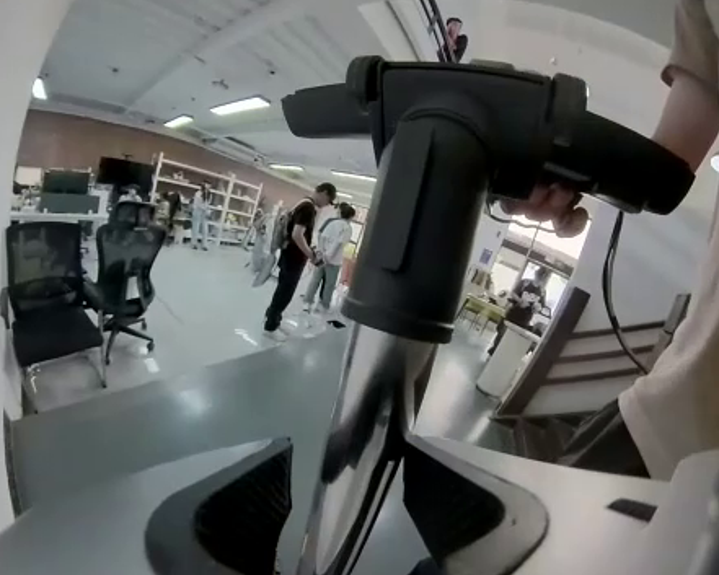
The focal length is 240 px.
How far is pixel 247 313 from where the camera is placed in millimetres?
2817

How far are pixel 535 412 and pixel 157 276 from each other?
497.2 cm

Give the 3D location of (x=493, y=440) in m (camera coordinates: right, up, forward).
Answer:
(1.190, -1.300, 1.760)

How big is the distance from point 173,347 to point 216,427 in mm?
1177

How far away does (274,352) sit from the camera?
6.333 ft

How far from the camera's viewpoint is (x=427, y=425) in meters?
1.758

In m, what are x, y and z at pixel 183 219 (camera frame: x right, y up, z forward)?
(-3.799, 1.598, 4.649)

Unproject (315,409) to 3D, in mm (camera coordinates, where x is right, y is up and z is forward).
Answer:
(-273, -762, 1402)

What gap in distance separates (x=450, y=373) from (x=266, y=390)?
2.278 m

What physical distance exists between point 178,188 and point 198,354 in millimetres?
4613

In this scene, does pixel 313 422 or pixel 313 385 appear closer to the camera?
pixel 313 422

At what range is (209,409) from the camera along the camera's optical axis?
1.066 m

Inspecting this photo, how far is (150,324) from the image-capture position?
189.3cm

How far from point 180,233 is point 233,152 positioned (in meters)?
2.262

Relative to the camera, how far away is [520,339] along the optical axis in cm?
244.5

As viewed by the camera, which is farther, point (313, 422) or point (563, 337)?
point (563, 337)

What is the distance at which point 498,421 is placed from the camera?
2085mm

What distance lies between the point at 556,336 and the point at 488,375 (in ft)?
3.239

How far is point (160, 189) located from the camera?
13.797 ft

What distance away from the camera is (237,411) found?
1.140 meters
